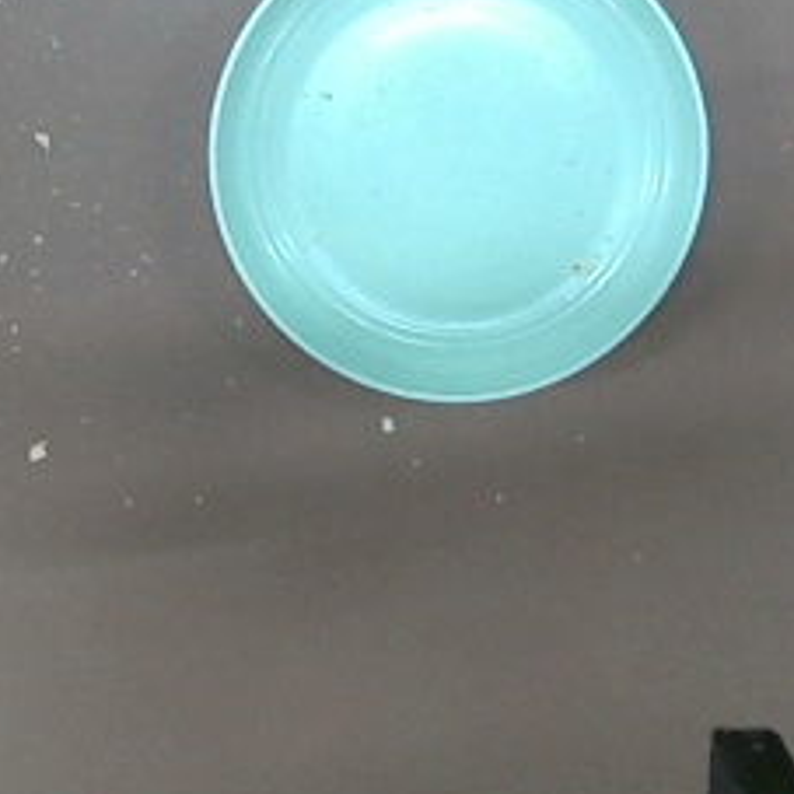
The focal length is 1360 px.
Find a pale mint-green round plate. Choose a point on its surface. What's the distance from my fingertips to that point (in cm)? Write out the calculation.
Where the fingertips would meet: pixel (314, 757), depth ≈ 16.4 cm
Pale mint-green round plate: pixel (463, 117), depth ≈ 55.6 cm
Forward = object depth − fingertip depth = 55.6 − 16.4 = 39.2 cm
Right of the fingertips ≈ 3.6 cm
Down from the fingertips ≈ -11.5 cm
Total distance = √(forward² + right² + down²) = √(39.2² + 3.6² + (-11.5)²) = 41.0 cm
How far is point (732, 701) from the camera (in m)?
0.602
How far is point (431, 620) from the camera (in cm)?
59.6
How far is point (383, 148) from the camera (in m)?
0.558
